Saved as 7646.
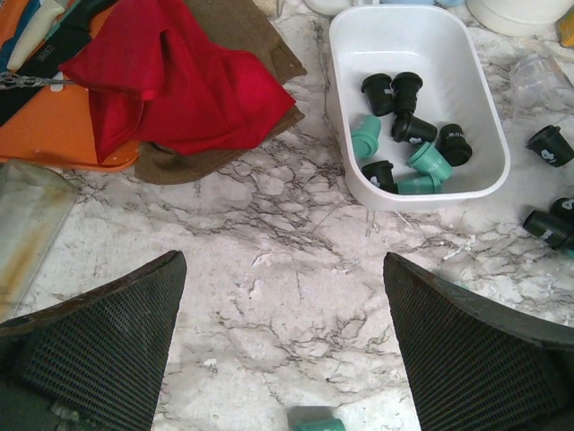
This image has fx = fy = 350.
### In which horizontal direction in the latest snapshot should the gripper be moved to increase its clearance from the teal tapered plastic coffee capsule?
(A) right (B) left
B

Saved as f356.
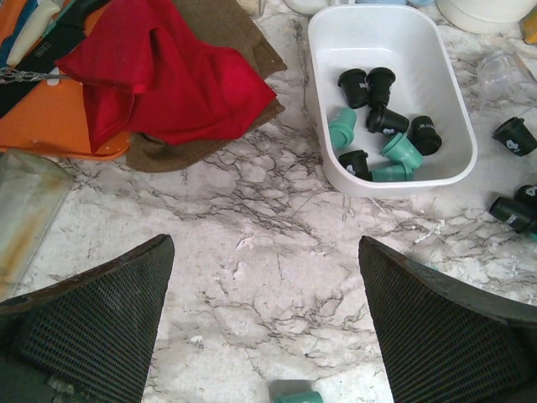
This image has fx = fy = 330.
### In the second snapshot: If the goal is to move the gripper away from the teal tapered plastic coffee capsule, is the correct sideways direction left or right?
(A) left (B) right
A

